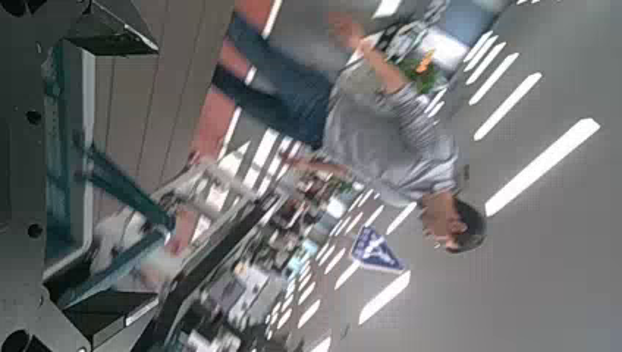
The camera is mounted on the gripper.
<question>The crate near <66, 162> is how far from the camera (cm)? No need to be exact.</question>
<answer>around 31 cm</answer>
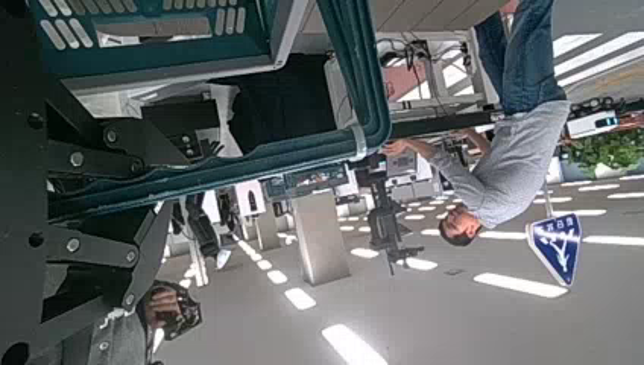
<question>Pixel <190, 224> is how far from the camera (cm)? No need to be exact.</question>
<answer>around 254 cm</answer>
